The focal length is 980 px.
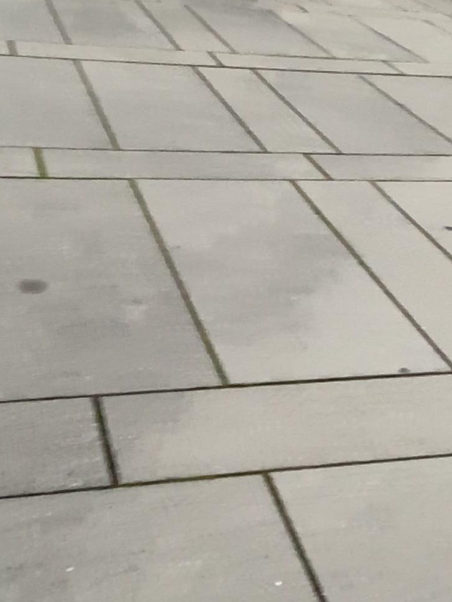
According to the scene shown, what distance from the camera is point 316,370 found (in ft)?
9.68

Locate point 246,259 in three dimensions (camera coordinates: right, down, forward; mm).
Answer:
(77, -154, 3605)

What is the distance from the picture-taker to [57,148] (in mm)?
4463

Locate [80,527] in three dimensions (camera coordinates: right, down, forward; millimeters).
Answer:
(-322, 501, 2230)

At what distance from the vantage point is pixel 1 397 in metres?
2.66

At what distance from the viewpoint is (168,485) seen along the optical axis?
2.39 metres

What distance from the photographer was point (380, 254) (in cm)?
378

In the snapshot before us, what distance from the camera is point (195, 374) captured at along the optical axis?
113 inches

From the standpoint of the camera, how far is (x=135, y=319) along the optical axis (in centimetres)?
312

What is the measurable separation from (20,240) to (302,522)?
5.63 feet

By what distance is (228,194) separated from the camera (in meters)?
4.17

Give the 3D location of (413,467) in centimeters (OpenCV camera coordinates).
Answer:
(49, 43, 256)

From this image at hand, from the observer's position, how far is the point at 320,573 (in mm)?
2164
